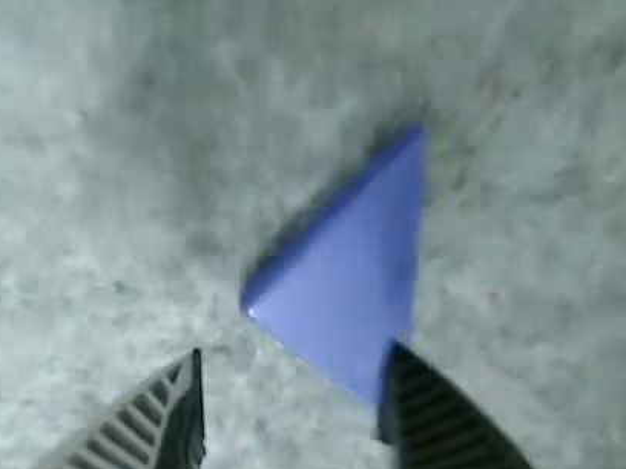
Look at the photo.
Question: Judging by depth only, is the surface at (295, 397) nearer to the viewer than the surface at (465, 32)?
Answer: nope

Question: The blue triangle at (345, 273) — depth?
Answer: 138 millimetres

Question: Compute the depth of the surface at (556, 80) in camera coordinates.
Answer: 133 millimetres

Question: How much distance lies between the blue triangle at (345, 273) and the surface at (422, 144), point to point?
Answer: 29 millimetres

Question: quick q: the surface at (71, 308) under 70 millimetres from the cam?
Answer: nope

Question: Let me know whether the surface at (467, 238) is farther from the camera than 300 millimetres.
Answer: nope

